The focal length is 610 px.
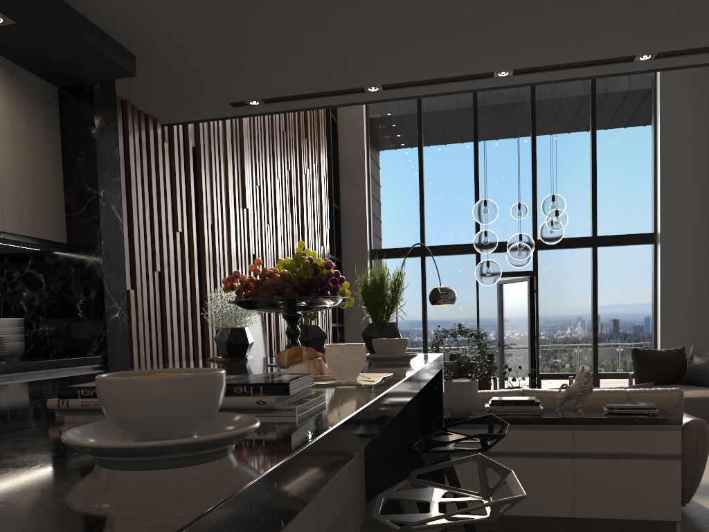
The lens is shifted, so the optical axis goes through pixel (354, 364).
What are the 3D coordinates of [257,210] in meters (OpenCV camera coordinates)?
(-0.91, -1.44, 5.67)

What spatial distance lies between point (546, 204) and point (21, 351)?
14.8 feet

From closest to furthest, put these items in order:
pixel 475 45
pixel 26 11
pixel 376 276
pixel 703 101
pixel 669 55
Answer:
pixel 376 276 < pixel 26 11 < pixel 475 45 < pixel 669 55 < pixel 703 101

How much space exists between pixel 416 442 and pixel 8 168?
7.71ft

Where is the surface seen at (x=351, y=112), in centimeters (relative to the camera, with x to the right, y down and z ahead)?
(-5, -397, 954)

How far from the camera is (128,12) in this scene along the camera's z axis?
2620mm

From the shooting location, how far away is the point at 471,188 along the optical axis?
31.1ft

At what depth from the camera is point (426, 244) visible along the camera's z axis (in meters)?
9.69

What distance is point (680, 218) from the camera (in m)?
8.65

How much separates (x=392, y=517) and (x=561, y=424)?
106 inches

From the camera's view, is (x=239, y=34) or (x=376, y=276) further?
(x=239, y=34)

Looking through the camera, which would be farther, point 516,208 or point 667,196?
point 667,196

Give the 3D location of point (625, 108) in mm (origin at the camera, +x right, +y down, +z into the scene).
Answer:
(4003, -3783, 8949)

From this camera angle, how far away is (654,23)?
9.39ft

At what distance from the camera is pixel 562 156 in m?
9.18

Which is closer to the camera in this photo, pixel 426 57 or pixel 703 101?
pixel 426 57

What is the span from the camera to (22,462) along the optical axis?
0.49 metres

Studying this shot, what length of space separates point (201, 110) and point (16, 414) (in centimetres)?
346

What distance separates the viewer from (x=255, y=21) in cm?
273

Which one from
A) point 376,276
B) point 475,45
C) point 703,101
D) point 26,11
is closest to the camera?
point 376,276

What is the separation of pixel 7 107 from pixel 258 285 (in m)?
2.00

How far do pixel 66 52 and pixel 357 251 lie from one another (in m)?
7.05

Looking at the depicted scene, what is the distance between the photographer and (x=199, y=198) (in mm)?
4517
